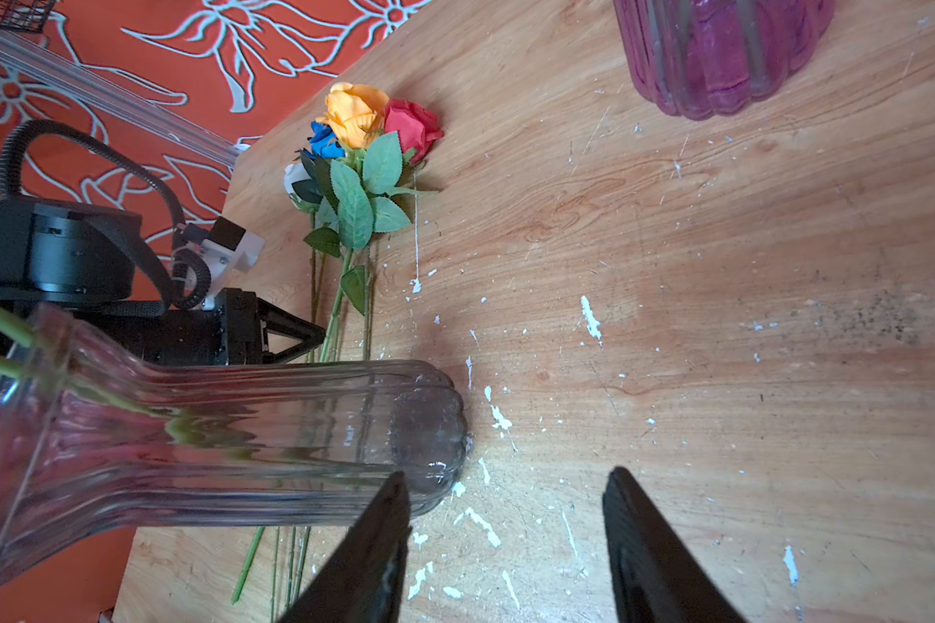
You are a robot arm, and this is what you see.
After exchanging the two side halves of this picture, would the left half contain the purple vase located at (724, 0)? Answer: yes
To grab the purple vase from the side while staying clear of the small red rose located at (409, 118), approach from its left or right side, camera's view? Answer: right
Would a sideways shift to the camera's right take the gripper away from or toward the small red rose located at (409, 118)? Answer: away from
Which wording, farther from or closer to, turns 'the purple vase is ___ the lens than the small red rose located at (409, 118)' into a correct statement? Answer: closer to
